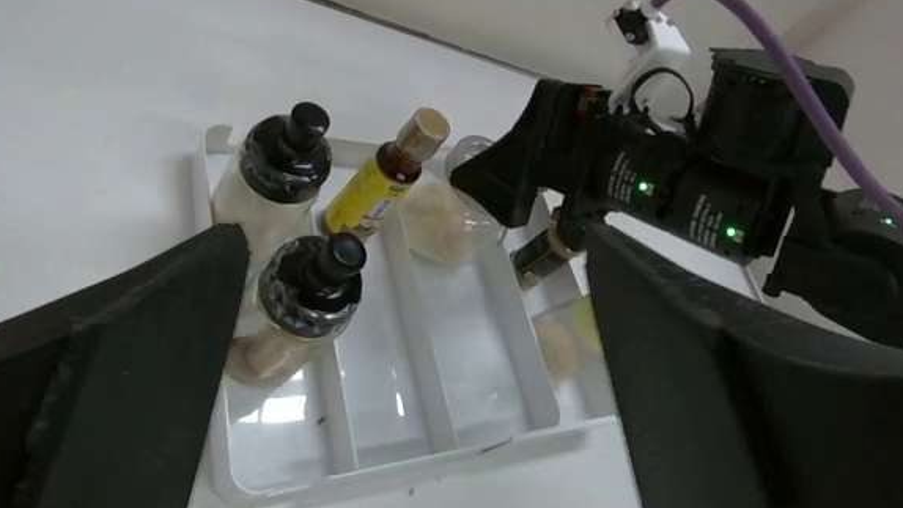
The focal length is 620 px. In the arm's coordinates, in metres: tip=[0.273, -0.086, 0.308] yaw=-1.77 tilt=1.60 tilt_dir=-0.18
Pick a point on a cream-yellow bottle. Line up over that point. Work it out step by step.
Cream-yellow bottle: pixel (387, 176)
Where the gripper would land: (152, 497)
Error right in the image ≈ 0.085 m
Error up in the image ≈ 0.200 m
Image right, in the arm's axes = (cos(yaw), sin(yaw)) = (cos(-1.77), sin(-1.77)) = (-0.198, -0.980)
Image up, in the arm's axes = (-sin(yaw), cos(yaw)) = (0.980, -0.198)
Move = error right · image right + error up · image up = 0.085 · (-0.198, -0.980) + 0.200 · (0.980, -0.198) = (0.179, -0.123) m
Goal = tip + move = (0.273, -0.086) + (0.179, -0.123) = (0.452, -0.209) m
Length of the move = √(0.179² + (-0.123)²) = 0.217 m
Lined up before the move (within 0.02 m)? 0.217 ≥ 0.02, so no
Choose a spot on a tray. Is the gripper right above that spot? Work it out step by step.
Tray: pixel (436, 376)
Where the gripper would land: (152, 497)
Error right in the image ≈ 0.176 m
Error up in the image ≈ 0.101 m
Image right, in the arm's axes = (cos(yaw), sin(yaw)) = (cos(-1.77), sin(-1.77)) = (-0.198, -0.980)
Image up, in the arm's axes = (-sin(yaw), cos(yaw)) = (0.980, -0.198)
Move = error right · image right + error up · image up = 0.176 · (-0.198, -0.980) + 0.101 · (0.980, -0.198) = (0.064, -0.192) m
Goal = tip + move = (0.273, -0.086) + (0.064, -0.192) = (0.337, -0.278) m
Length of the move = √(0.064² + (-0.192)²) = 0.202 m
Lined up (within 0.02 m)? 0.202 ≥ 0.02, so no
